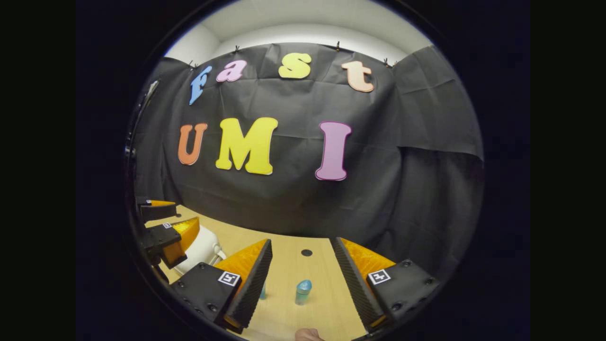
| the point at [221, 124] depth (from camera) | 72.2 cm |
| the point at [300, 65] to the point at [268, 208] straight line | 101.8 cm |
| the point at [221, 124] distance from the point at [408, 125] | 116.2 cm |
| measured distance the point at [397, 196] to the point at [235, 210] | 104.3 cm |
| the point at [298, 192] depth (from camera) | 77.3 cm |
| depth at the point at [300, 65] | 71.4 cm |
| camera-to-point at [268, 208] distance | 78.6 cm |
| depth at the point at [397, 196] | 86.8 cm |
